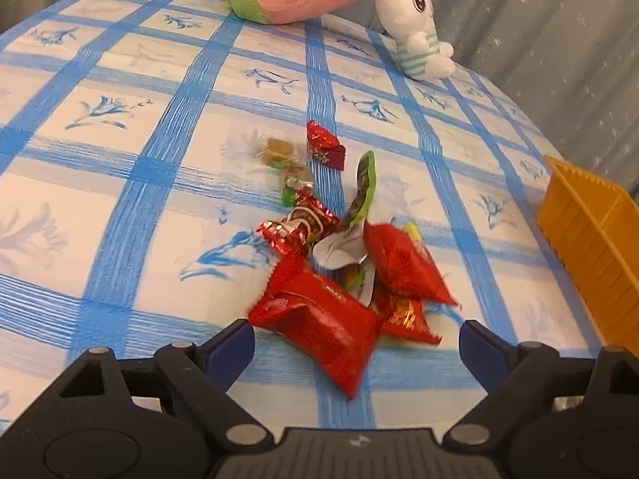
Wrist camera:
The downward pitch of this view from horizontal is 44 deg.
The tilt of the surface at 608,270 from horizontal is 66 deg.
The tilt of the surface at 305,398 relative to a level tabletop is 0 deg.
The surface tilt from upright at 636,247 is 14 deg.
